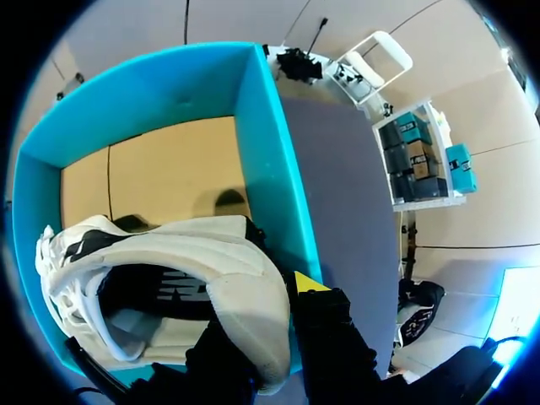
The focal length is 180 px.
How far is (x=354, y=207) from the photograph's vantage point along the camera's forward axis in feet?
1.027

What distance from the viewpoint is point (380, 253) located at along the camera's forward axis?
0.331 metres

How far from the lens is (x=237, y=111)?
0.209 meters

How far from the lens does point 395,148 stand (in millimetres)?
1203

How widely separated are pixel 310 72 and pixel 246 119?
1499 millimetres

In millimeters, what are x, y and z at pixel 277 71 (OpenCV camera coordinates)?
(-40, -1155, 1186)

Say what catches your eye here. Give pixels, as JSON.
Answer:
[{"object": "white shoe", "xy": [170, 279]}]

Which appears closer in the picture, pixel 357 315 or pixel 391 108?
pixel 357 315

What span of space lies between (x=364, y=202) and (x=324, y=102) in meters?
0.221

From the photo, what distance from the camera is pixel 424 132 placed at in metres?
1.033

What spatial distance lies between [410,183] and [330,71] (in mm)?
1340

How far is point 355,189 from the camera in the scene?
12.49 inches

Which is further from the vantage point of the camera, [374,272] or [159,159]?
[374,272]

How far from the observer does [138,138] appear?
0.600ft

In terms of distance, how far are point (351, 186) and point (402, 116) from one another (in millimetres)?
1322

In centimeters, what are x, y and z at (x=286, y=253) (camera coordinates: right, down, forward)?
(0.4, 3.9, 14.9)

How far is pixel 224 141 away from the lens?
0.759 feet

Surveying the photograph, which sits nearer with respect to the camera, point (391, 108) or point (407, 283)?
point (407, 283)
